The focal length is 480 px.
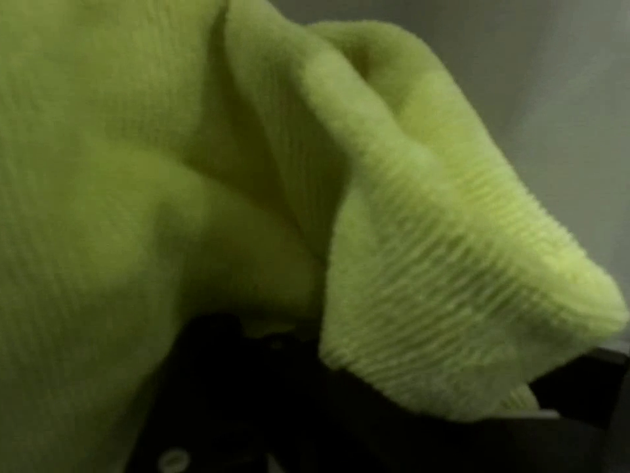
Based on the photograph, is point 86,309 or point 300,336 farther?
point 300,336

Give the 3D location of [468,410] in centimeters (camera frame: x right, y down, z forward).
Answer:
(2.8, 3.1, 8.5)

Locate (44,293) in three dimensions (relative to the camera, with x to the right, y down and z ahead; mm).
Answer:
(-49, 10, 89)

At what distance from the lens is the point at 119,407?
0.110 meters

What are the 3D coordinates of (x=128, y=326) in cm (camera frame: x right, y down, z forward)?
(-3.9, 1.9, 10.4)

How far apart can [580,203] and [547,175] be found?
0.011 metres

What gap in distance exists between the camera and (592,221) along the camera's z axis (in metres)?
0.118

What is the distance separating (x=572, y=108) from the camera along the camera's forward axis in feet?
0.362

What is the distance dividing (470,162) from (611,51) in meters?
0.054

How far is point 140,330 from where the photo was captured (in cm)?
10.7

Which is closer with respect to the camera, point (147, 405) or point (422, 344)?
point (422, 344)

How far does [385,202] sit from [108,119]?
0.198 ft

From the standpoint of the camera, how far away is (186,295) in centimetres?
11.7

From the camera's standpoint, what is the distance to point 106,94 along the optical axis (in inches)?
3.92

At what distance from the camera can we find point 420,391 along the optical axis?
85 millimetres

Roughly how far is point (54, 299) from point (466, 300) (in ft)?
0.241

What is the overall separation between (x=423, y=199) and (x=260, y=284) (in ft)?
0.176

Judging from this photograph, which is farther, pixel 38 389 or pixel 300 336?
pixel 300 336

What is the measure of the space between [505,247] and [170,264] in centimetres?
7.1

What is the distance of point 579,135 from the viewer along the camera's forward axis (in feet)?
0.367

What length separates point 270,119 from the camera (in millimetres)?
102
